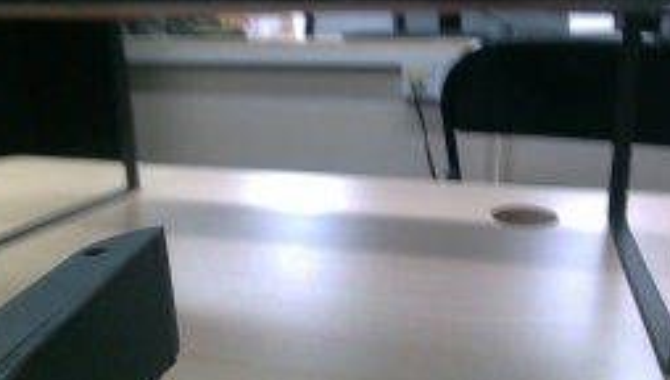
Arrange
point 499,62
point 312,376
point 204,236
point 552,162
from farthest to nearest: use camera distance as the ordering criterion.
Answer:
point 552,162 → point 499,62 → point 204,236 → point 312,376

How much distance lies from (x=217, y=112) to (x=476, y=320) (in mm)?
1486

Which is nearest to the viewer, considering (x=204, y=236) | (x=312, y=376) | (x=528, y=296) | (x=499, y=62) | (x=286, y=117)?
(x=312, y=376)

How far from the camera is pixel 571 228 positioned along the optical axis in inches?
14.97

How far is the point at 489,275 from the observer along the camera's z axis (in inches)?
12.16

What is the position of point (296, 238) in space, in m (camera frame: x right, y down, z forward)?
(-0.024, 0.032, 0.383)

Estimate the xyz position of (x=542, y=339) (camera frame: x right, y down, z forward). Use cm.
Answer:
(9.0, 6.5, 23.8)

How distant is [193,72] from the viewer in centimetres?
165.6

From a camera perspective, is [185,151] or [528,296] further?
[185,151]

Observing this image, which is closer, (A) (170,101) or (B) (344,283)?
(B) (344,283)

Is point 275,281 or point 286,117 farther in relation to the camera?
point 286,117

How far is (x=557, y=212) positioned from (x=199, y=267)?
0.259 metres

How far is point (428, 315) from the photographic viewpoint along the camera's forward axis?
0.266 m

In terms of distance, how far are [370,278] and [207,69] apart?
142.9cm

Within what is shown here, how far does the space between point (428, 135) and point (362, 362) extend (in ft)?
4.293

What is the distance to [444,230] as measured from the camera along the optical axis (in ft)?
1.260

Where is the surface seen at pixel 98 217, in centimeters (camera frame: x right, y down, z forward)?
(-17.3, 2.1, 44.5)

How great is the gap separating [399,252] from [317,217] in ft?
0.303

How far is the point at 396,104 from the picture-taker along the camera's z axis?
1499 millimetres

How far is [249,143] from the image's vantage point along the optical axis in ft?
5.443

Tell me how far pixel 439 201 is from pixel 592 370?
9.83 inches

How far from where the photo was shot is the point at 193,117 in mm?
1693

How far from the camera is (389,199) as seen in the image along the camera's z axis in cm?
46.2
